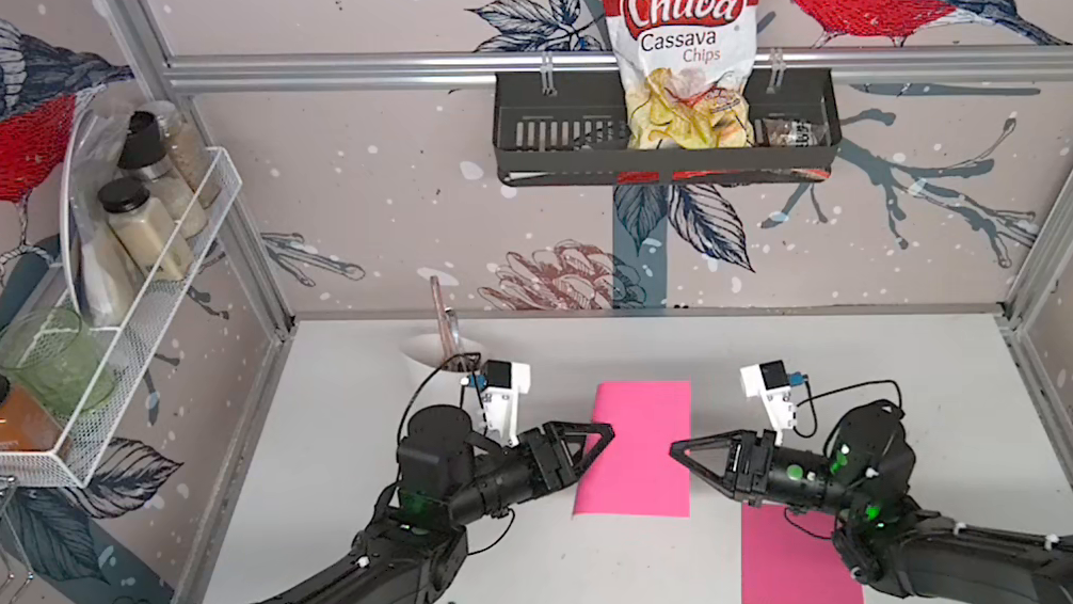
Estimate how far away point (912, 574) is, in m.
0.664
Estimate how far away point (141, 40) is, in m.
0.899
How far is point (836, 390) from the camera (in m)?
0.782
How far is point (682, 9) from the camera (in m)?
0.814
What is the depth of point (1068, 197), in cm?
111.1
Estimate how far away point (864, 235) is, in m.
1.199
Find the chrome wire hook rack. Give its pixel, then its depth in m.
(18, 511), 0.755 m
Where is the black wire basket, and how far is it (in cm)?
(546, 122), 96.4 cm
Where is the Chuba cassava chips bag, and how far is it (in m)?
(681, 6), 0.813 m
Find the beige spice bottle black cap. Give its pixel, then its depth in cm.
(144, 228), 77.3 cm
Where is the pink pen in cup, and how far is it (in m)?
(446, 320), 1.055 m
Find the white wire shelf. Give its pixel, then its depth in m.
(144, 194), 0.773 m
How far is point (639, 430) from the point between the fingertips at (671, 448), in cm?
3.9
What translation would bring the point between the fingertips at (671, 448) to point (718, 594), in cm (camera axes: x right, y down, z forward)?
6.6, 18.7, 12.6
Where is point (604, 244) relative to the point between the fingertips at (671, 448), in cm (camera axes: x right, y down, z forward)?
-7.3, -27.9, 40.1
